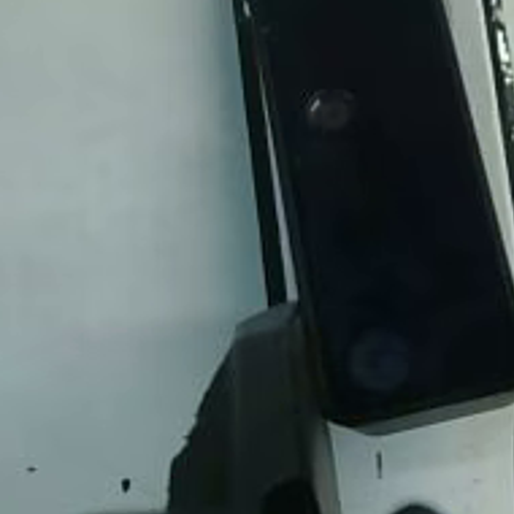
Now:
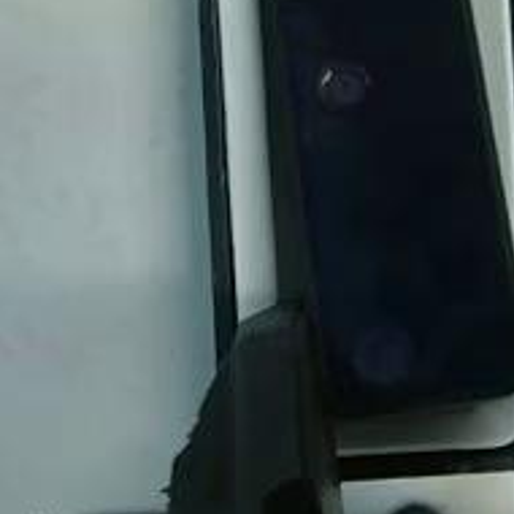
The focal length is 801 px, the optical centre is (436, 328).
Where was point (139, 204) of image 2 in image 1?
[199, 209]
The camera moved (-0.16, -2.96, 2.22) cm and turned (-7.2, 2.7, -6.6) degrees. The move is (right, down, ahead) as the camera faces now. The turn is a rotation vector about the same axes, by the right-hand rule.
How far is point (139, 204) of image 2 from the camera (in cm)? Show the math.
In image 1: (199, 209)
Lens distortion: small
With the camera's turn undone = (199, 209) rotated by (7.2, -2.7, 6.6) degrees = (172, 71)
Parallax in y = 71 - 204 = -133 px
Pixels from centre = 71 - 328 = -257 px
Depth = (focal length * move down - pixels from centre * move ahead) / parallax = (801 * (-2.96) - (-257) * 2.22) / (-133) = (-2370.96 - (-570.54)) / (-133) = -1800.42 / (-133) = 13.5 cm
